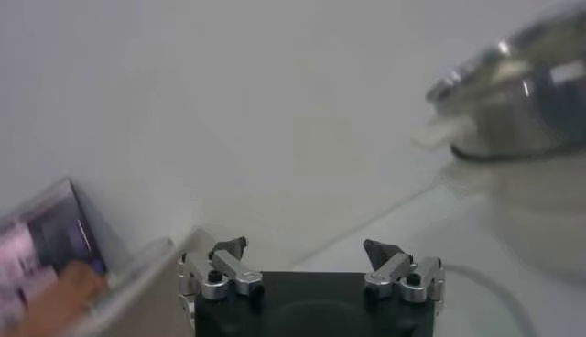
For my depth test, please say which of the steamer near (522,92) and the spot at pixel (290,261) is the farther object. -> Looks like the spot at pixel (290,261).
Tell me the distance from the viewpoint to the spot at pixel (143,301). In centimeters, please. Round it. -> 74 centimeters, roughly.
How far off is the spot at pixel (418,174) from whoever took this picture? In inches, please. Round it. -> Estimated at 25 inches.
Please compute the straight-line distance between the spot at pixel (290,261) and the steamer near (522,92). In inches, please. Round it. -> About 23 inches apart.
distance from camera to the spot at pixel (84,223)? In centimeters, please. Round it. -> About 71 centimeters.
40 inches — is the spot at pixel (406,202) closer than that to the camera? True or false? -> True
